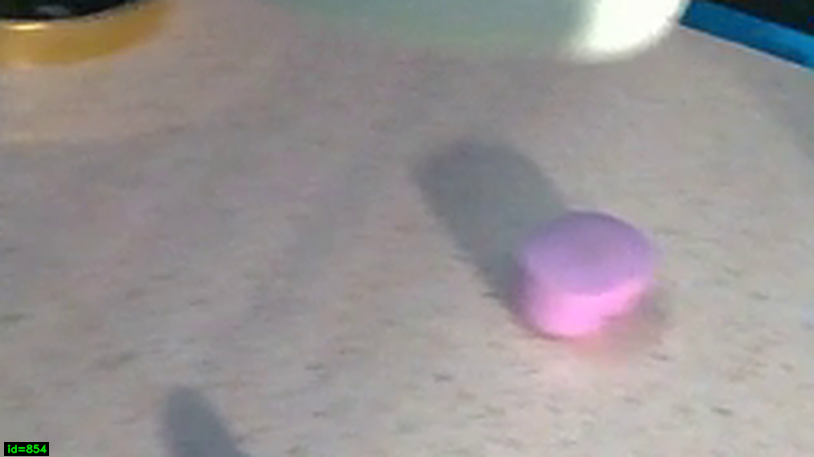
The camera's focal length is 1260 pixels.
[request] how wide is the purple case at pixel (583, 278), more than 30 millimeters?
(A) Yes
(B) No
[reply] A
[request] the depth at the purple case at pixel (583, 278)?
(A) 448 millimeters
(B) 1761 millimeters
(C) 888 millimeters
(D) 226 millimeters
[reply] A
